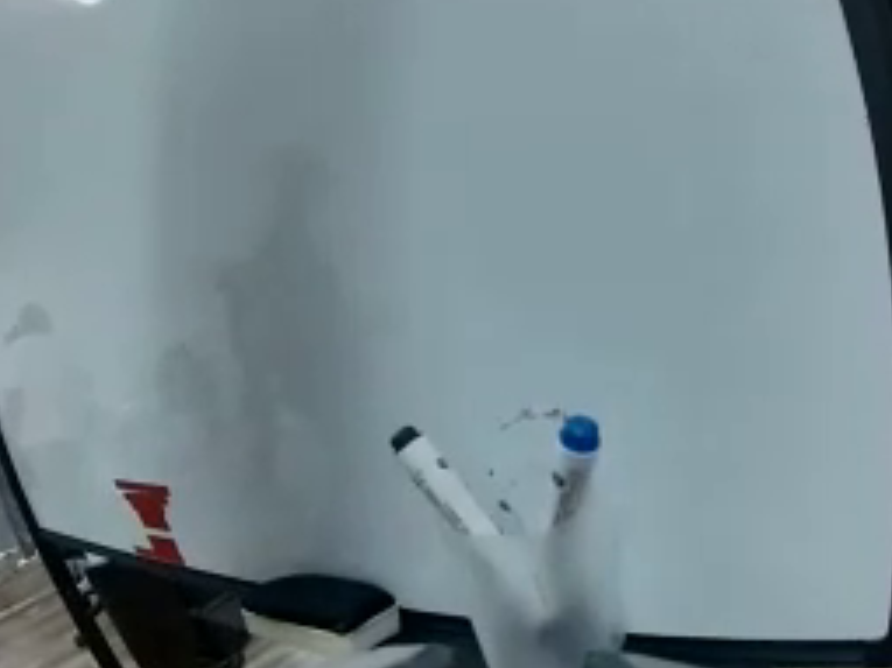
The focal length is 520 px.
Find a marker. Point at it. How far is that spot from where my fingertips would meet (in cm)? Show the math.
Where the fingertips would meet: at (489, 640), depth ≈ 10.7 cm
Marker: at (432, 473), depth ≈ 24.0 cm
Forward = object depth - fingertip depth = 24.0 - 10.7 = 13.3 cm
Right of the fingertips ≈ -3.5 cm
Down from the fingertips ≈ -1.6 cm
Straight-line distance = sqrt(forward^2 + right^2 + down^2) = sqrt(13.3^2 + (-3.5)^2 + (-1.6)^2) = 13.8 cm
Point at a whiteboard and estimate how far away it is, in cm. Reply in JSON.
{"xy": [393, 61], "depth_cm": 24.8}
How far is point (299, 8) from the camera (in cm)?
25.8
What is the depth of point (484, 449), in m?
0.297
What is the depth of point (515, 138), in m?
0.237
